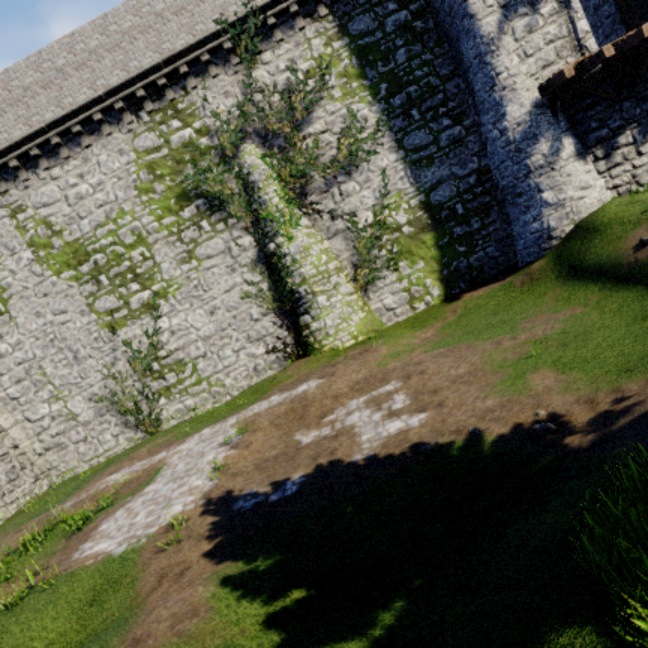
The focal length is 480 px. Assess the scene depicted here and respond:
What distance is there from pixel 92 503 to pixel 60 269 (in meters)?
10.6

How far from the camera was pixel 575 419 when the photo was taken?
7.81m

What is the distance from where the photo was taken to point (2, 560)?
14030 mm

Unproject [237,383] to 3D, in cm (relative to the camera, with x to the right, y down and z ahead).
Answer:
(-367, 258, 2140)

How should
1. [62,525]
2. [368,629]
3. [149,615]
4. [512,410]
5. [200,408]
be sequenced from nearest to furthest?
[368,629] → [149,615] → [512,410] → [62,525] → [200,408]

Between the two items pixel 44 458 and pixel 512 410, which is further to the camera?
pixel 44 458

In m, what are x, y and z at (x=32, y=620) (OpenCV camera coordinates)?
(-5.64, 5.78, 9.96)

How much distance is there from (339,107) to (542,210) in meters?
9.23

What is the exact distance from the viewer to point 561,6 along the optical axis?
52.3 ft

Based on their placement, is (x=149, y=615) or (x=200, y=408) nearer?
(x=149, y=615)

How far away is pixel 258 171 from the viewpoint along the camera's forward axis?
1986 cm

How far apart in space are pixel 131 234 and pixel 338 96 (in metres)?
10.5

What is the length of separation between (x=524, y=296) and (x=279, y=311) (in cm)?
1019

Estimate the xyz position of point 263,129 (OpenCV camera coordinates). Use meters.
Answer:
(-2.39, -7.93, 19.78)

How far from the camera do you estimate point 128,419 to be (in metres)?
22.2

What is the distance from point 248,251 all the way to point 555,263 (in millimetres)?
12345

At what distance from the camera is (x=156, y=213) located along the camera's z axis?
825 inches

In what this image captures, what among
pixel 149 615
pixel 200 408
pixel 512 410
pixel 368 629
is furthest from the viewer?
pixel 200 408

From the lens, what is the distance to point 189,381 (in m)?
22.0

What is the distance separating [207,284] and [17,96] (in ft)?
33.8

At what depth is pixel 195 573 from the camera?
28.5 ft

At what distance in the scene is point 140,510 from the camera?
42.4 feet

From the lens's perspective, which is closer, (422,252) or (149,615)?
(149,615)
